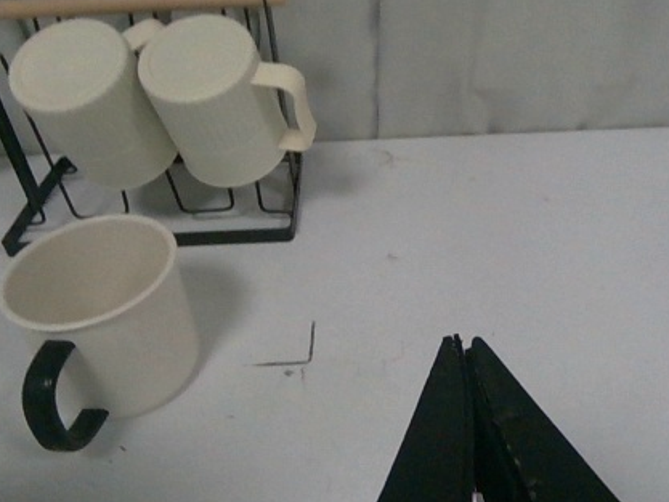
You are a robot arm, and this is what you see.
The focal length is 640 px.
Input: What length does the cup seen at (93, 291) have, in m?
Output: About 0.116m.
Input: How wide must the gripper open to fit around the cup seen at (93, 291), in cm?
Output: roughly 8.2cm
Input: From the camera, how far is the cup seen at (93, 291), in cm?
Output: Its depth is about 39.9cm.
